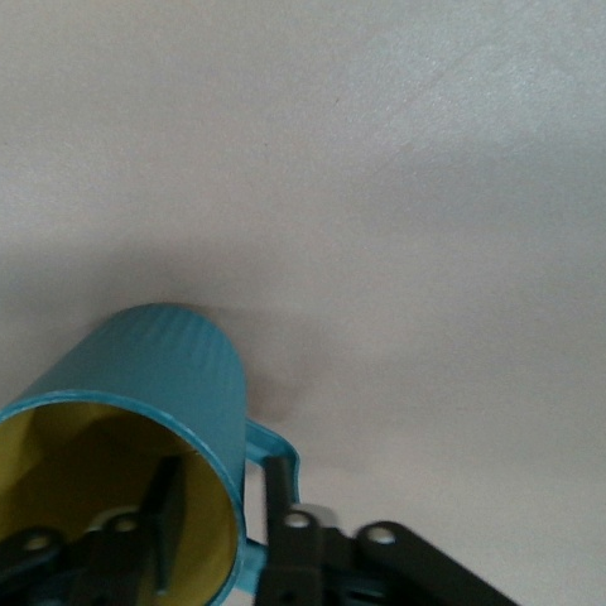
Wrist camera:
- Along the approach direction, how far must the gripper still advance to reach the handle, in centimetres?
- 3.4 cm
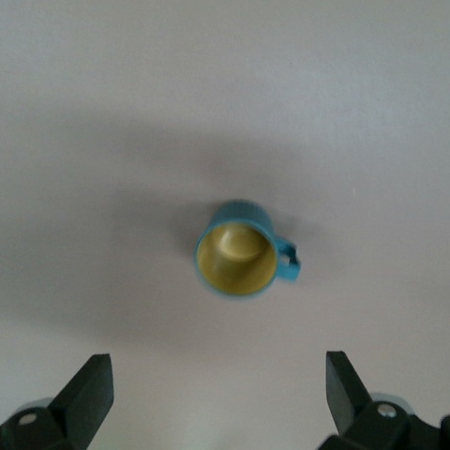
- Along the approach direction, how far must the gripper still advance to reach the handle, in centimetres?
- 23.1 cm
